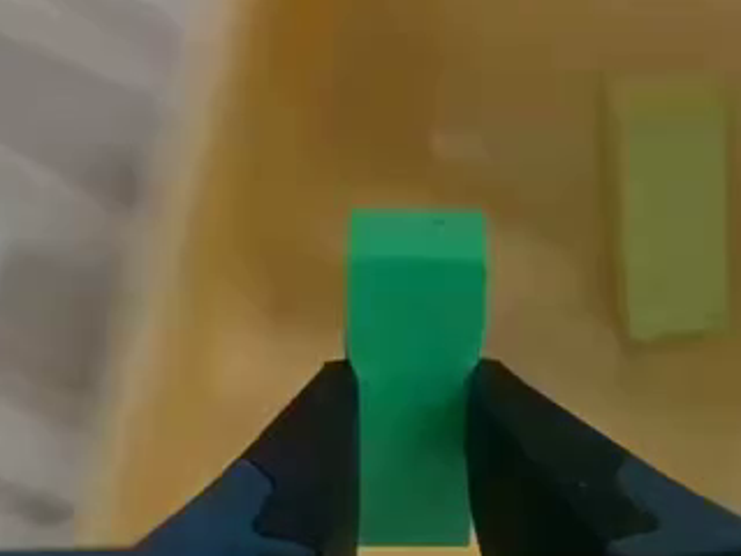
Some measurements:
If the image is revealed gradually from the bottom up, which of the green crayon @ (415, 362) or the yellow crayon @ (670, 214) appears first?
a. the green crayon
b. the yellow crayon
Answer:
a
Taking image rows numbered from the top, is the row of the green crayon @ (415, 362) minus the row of the yellow crayon @ (670, 214) negative or positive?
a. positive
b. negative
Answer:
a
Turning the picture a quarter turn clockwise, is the yellow crayon @ (670, 214) then below or above the green crayon @ (415, 362)?
a. above
b. below
Answer:
b
Is pulling the yellow crayon @ (670, 214) to the left in the photo a way to move it away from the green crayon @ (415, 362)?
a. yes
b. no
Answer:
b
